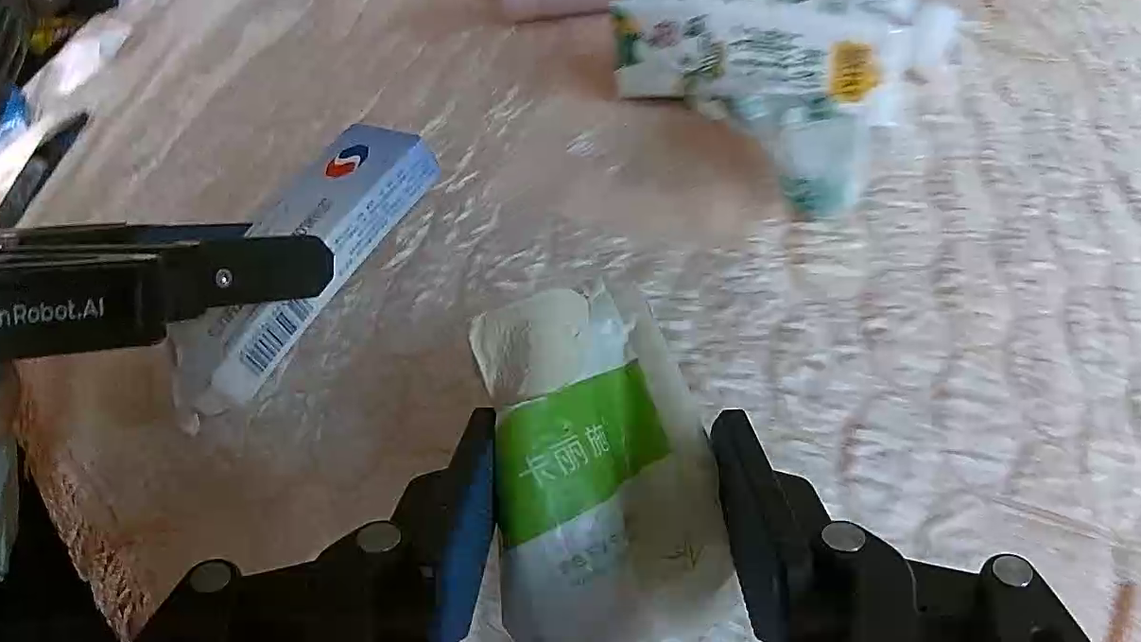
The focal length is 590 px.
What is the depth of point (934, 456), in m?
0.136
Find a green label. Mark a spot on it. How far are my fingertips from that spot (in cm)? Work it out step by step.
Where the fingertips would meet: at (603, 440), depth ~ 12.9 cm
Green label: at (569, 445), depth ~ 10.3 cm
Forward = object depth - fingertip depth = 10.3 - 12.9 = -2.6 cm
Right of the fingertips ~ -0.6 cm
Down from the fingertips ~ -0.7 cm
Distance = sqrt(forward**2 + right**2 + down**2) = sqrt((-2.6)**2 + (-0.6)**2 + (-0.7)**2) = 2.8 cm
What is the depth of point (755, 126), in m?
0.185
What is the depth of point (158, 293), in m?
0.098
